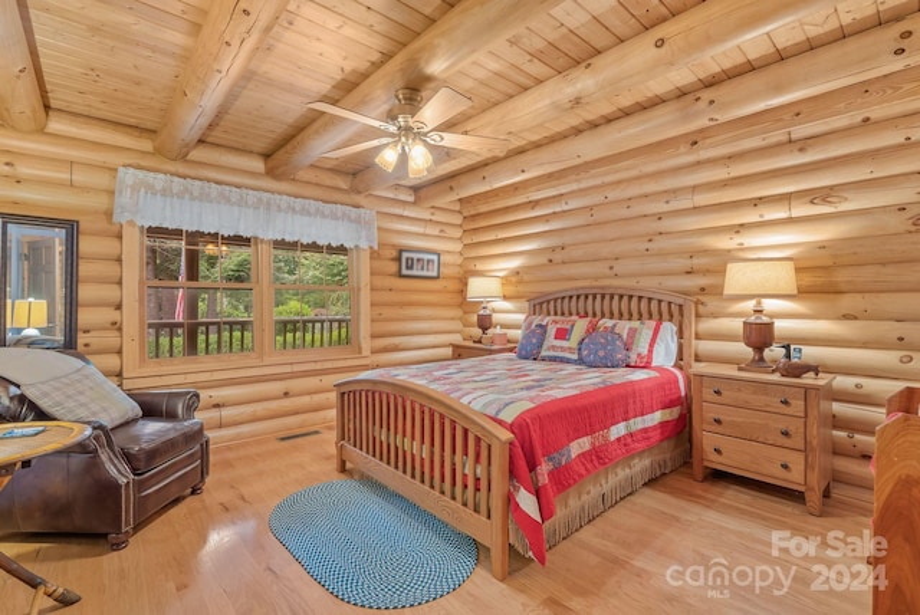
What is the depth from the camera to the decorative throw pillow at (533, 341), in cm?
408.2
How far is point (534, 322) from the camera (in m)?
4.332
